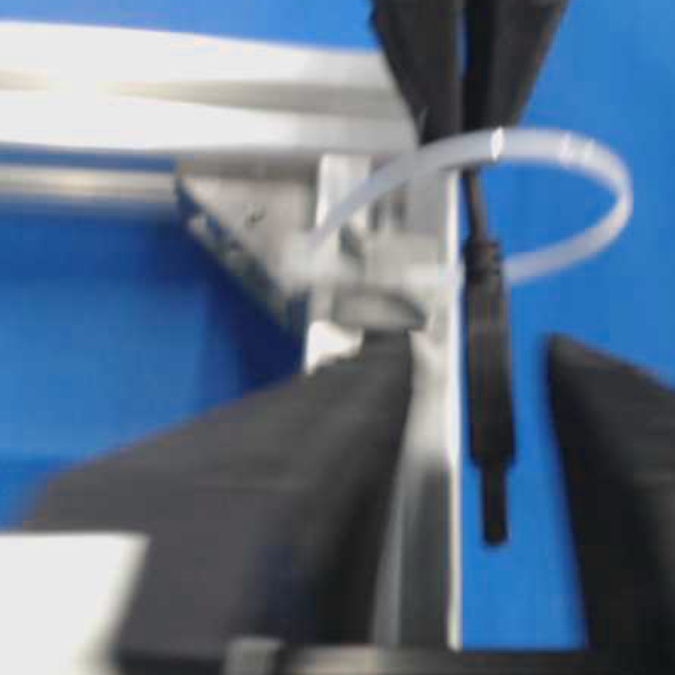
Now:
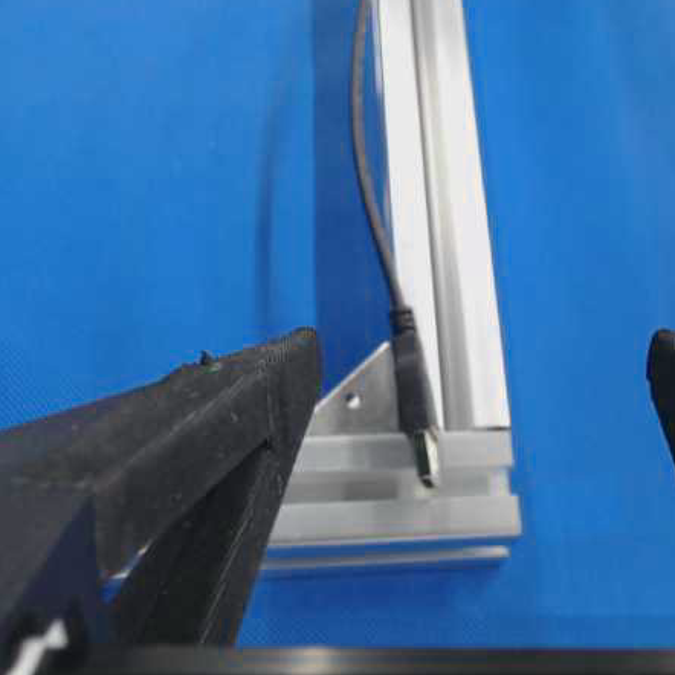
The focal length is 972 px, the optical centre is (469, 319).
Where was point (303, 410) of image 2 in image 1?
on the gripper
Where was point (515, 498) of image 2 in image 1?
out of view
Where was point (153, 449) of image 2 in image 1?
on the gripper
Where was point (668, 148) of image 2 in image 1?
out of view
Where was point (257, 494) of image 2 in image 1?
on the gripper
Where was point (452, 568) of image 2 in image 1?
out of view
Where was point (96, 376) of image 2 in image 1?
out of view
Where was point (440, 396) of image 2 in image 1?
out of view
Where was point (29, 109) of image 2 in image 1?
out of view
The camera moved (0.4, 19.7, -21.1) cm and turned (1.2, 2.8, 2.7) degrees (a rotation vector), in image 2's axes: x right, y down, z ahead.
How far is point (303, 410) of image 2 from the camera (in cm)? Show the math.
In image 1: it moves with the camera, so can't triangulate
Depth by eye ≈ 14.9 cm
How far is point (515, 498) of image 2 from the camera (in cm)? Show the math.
In image 1: out of view, so can't triangulate
Depth by eye ≈ 26.9 cm
